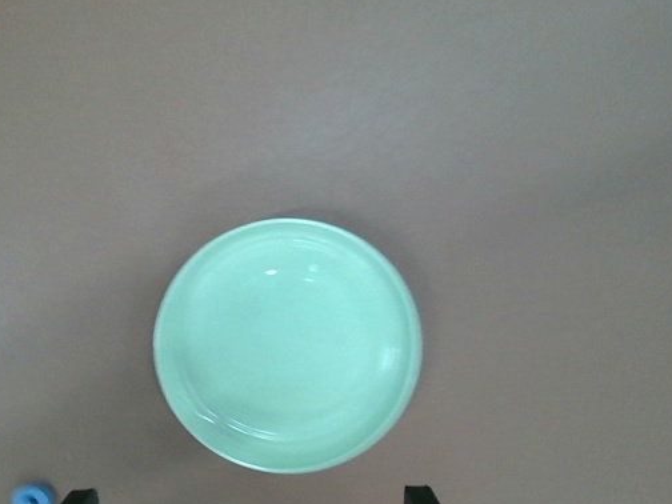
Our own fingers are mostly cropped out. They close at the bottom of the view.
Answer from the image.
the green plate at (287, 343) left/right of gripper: Right
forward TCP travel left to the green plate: 25 centimetres
